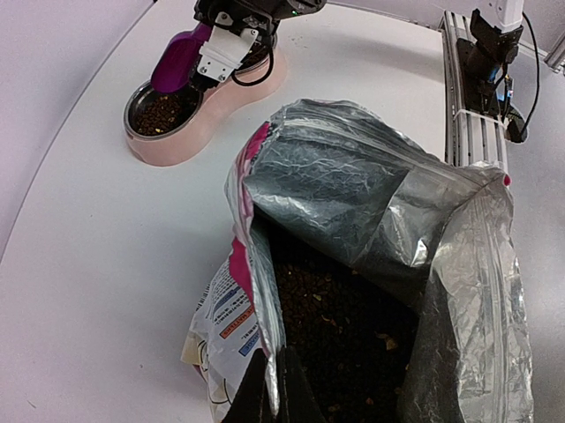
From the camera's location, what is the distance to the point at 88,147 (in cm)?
47.3

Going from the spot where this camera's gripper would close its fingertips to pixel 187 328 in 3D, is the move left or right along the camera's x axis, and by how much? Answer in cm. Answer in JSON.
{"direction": "left", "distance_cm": 11.2}

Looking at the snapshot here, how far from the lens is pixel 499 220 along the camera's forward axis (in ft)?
0.430

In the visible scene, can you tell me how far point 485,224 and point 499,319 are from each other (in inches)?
2.10

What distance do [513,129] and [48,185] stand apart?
86.1cm

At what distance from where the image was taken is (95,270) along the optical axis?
15.44 inches

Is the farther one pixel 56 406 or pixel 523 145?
pixel 523 145

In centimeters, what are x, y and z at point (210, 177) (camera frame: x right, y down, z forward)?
(-9.3, -4.2, 42.9)

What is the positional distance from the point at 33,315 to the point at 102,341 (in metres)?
0.164

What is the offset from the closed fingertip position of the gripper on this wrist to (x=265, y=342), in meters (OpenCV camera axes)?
(-0.002, -0.014, -0.014)

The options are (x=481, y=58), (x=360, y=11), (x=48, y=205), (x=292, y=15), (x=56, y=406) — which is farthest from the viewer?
(x=360, y=11)

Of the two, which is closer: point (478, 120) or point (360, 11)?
point (478, 120)

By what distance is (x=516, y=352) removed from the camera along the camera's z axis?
94 millimetres

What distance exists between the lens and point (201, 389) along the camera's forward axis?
327mm

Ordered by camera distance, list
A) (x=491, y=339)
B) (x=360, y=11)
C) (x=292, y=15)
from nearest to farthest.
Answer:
1. (x=491, y=339)
2. (x=292, y=15)
3. (x=360, y=11)

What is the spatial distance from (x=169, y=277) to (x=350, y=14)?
2.024 ft

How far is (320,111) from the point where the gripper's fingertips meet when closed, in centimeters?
9.6

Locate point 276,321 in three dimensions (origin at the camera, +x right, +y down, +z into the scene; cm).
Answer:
(0.1, 3.5, 8.8)

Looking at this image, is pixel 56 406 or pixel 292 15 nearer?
pixel 292 15

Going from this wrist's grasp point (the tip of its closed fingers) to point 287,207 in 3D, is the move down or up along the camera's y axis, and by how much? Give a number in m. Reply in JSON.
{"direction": "up", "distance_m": 0.052}

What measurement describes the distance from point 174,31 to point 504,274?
0.706 m

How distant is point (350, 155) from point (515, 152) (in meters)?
0.459

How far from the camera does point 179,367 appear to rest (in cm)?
33.9

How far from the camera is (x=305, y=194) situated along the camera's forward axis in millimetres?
168

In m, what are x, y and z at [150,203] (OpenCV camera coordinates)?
(-0.185, -0.005, 0.422)

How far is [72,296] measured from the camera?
0.380 metres

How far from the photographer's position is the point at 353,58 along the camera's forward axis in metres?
0.493
